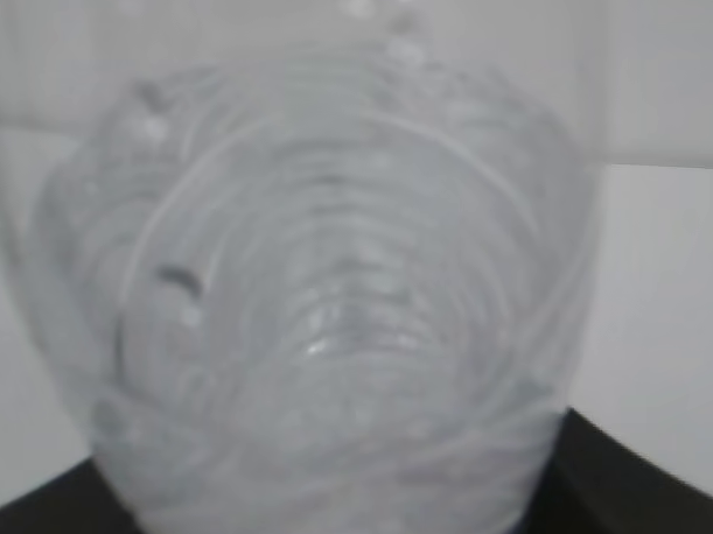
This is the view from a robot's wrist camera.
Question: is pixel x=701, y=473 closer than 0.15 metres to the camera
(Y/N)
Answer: N

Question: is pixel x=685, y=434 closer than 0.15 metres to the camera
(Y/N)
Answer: N

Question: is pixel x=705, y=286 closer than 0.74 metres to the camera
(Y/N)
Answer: Y

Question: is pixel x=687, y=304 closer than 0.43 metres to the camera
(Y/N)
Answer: Y

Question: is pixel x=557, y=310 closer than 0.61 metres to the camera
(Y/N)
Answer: Y

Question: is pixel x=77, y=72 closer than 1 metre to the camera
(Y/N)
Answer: Y

